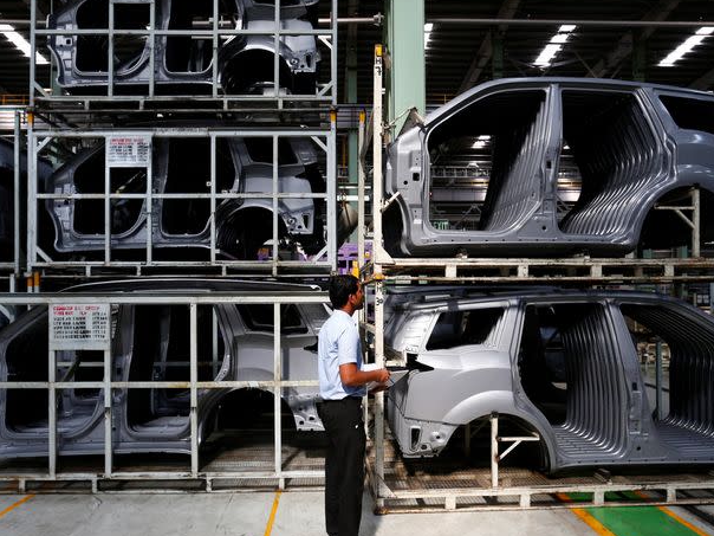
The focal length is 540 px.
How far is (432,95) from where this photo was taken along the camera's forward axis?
16.6m

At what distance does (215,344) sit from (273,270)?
92cm

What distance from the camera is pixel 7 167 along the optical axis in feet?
19.8

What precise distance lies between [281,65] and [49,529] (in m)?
4.62

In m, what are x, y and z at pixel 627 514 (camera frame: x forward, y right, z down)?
(3.85, 1.94, 1.77)

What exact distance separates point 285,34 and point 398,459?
14.0ft

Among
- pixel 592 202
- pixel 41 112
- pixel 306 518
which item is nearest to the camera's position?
pixel 306 518

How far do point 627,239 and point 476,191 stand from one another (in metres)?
10.7

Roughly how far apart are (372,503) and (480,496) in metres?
0.82

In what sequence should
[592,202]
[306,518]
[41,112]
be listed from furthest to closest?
[41,112] → [592,202] → [306,518]

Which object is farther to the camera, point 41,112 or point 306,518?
point 41,112

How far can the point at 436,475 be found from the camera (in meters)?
4.39

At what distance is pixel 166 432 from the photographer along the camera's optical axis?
442cm

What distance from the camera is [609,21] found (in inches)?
411

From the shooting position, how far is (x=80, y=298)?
4.21 m

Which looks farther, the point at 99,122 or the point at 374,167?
the point at 99,122

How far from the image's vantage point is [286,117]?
5983 mm

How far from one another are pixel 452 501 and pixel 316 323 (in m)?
1.75

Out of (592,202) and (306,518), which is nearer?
(306,518)

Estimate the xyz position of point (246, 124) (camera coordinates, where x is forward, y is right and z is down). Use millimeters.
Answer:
(5576, -1129, -1457)

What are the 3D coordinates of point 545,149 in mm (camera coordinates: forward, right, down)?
(4178, 1444, -903)

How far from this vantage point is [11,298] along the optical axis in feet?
14.0

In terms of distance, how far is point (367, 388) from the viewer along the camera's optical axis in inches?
131
